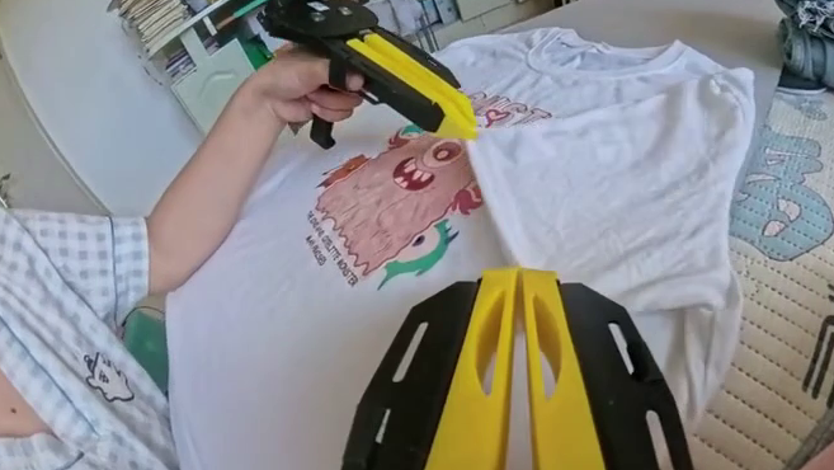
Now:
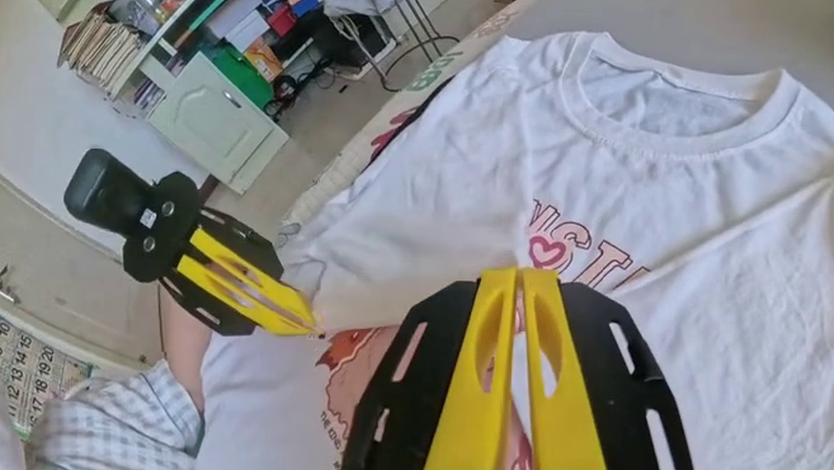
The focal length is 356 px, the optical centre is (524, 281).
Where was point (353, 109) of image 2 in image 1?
hidden
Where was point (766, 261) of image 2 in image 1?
[640, 112]
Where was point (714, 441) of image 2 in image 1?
[594, 186]
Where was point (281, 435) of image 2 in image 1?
[261, 235]
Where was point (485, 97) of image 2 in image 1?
[476, 58]
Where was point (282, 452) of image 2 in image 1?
[256, 246]
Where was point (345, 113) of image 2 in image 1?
hidden
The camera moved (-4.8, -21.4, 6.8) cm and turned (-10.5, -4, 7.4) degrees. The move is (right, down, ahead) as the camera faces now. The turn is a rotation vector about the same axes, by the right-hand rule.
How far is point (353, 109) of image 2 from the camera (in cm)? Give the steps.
In image 1: hidden, so can't triangulate
Estimated depth ≈ 154.6 cm
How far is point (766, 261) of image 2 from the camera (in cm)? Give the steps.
In image 1: (640, 112)
Lens distortion: too large to triangulate
Estimated depth ≈ 19.6 cm
